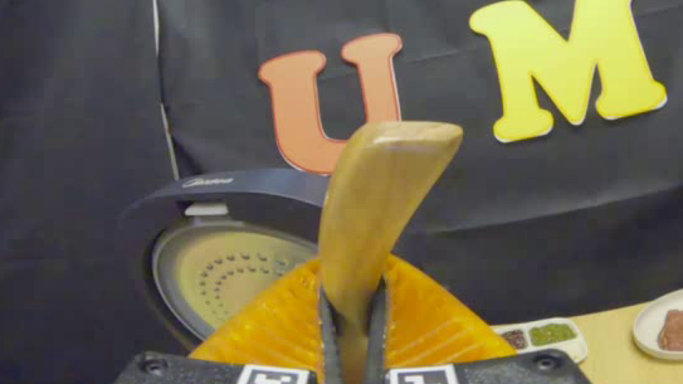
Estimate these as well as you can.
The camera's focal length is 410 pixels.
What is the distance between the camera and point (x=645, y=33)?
552 mm

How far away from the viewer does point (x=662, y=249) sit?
590 mm

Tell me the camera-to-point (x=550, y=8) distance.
626 mm

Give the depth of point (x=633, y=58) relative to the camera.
577 mm

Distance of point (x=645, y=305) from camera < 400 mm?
No

